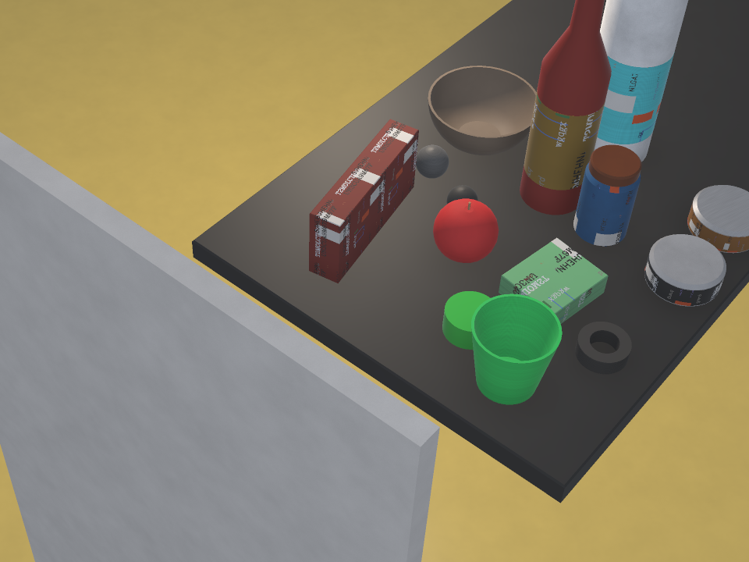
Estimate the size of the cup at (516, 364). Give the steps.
Physical span ≈ 11.1 cm
Endpoints: (516, 294), (516, 403)
Apparent span = 403 - 294 = 109 px
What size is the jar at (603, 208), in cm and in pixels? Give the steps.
Physical span ≈ 11.6 cm
Endpoints: (594, 244), (620, 146)
Apparent span = √((620 - 594)² + (244 - 146)²) = 101 px
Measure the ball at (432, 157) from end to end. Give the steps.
Physical span ≈ 3.9 cm
Endpoints: (432, 145), (432, 178)
Apparent span = 178 - 145 = 33 px
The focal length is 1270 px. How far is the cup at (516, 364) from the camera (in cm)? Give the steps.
Depth = focal length × physical span / apparent span = 1270 × 11.1 / 109 = 129.3 cm
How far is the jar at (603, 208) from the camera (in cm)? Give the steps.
Depth = focal length × physical span / apparent span = 1270 × 11.6 / 101 = 145.9 cm
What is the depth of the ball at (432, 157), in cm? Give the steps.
Depth = focal length × physical span / apparent span = 1270 × 3.9 / 33 = 150.1 cm
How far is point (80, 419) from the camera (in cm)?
115.3
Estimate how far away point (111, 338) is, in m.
1.00
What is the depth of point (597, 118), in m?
1.40
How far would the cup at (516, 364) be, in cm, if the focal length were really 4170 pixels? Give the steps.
Depth = focal length × physical span / apparent span = 4170 × 11.1 / 109 = 424.7 cm
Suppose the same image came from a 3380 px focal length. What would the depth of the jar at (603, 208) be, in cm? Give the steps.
Depth = focal length × physical span / apparent span = 3380 × 11.6 / 101 = 388.2 cm
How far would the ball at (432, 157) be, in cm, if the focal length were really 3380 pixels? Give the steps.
Depth = focal length × physical span / apparent span = 3380 × 3.9 / 33 = 399.5 cm
